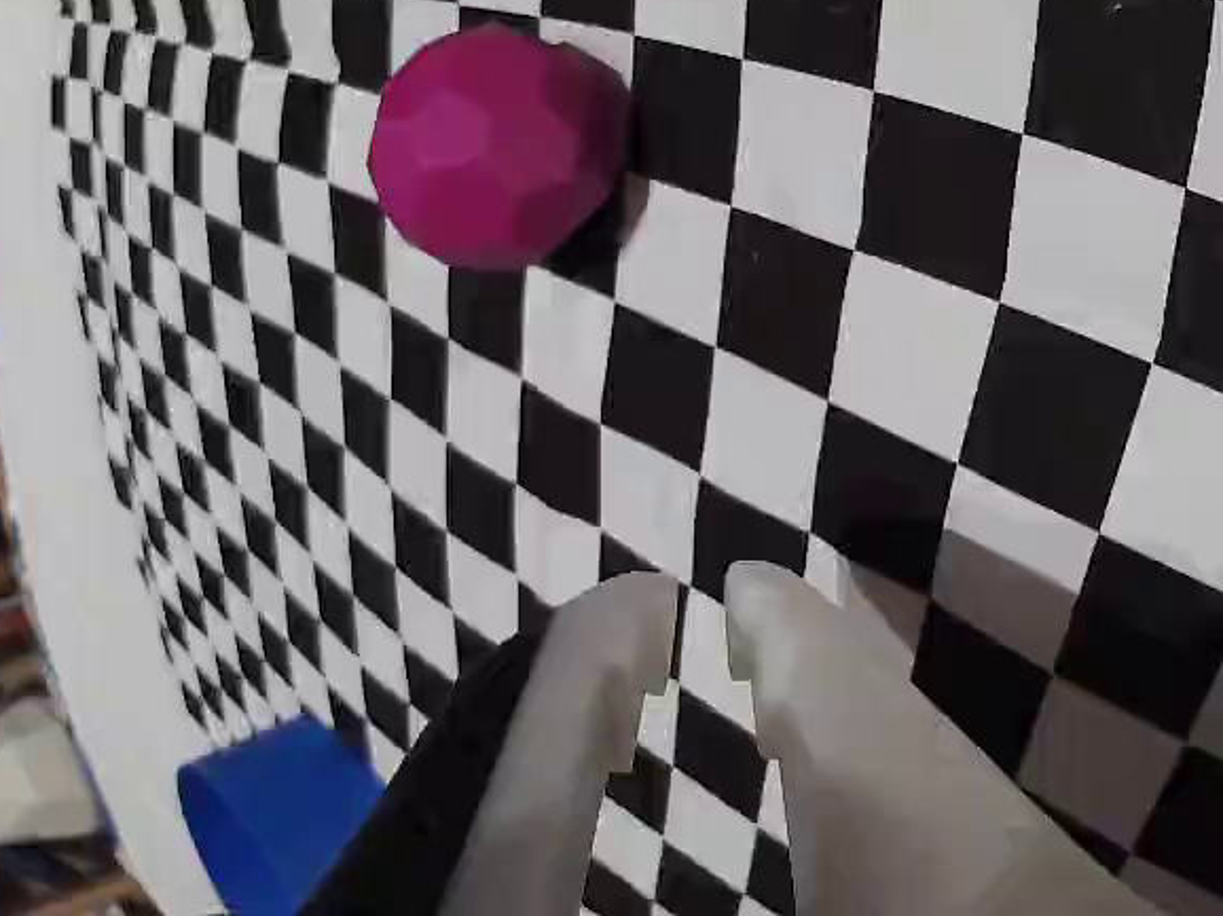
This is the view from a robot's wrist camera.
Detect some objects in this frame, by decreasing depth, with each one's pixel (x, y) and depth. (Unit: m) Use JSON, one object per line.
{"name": "blue plastic cup", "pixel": [269, 815], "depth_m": 0.270}
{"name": "magenta faceted ball", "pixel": [494, 144], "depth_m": 0.138}

